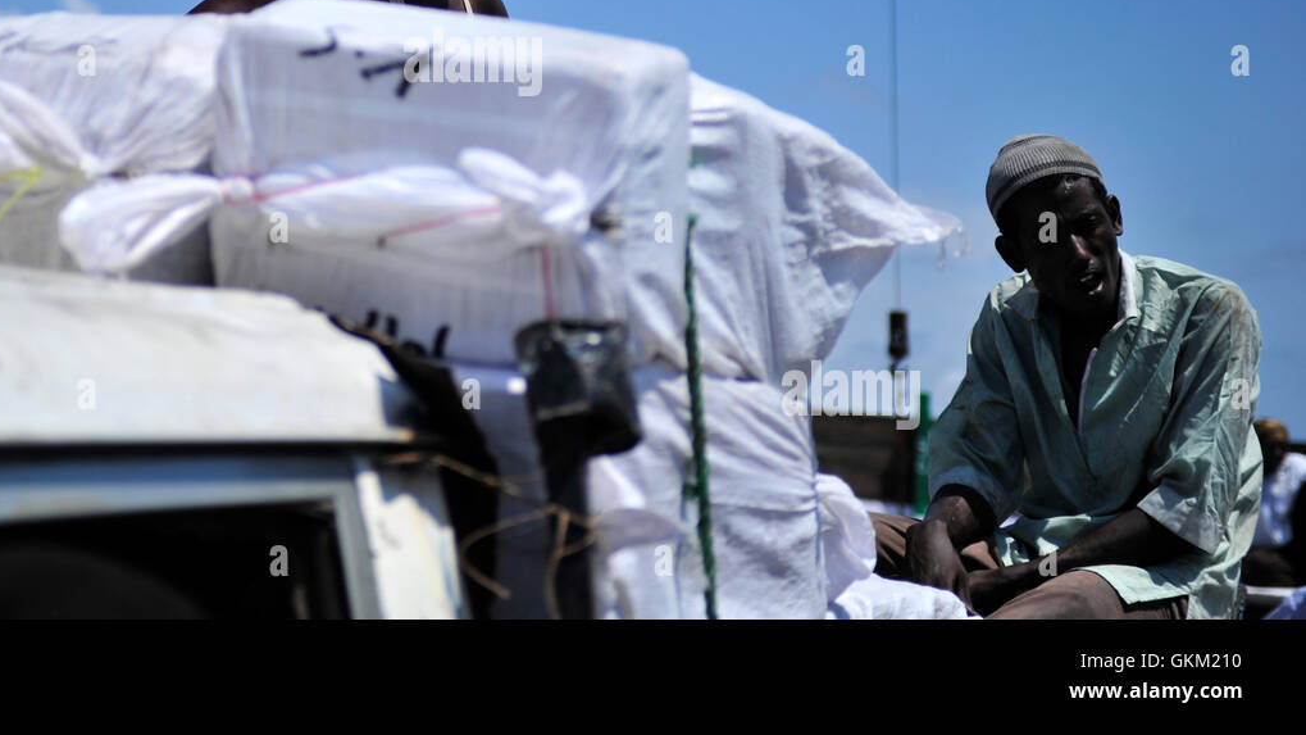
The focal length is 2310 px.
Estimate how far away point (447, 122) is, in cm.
305.2
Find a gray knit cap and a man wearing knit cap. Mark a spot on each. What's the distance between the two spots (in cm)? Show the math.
Gray knit cap: at (1034, 166), depth ≈ 445.0 cm
Man wearing knit cap: at (1090, 422), depth ≈ 449.0 cm
Gap in the image plane ≈ 51.3 cm
Depth gap = 449.0 - 445.0 = 4.0 cm
Distance = √(gap in the image plane² + depth gap²) = √(51.3² + 4.0²) = 51.5 cm
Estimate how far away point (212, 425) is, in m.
2.660
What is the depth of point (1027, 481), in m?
4.659
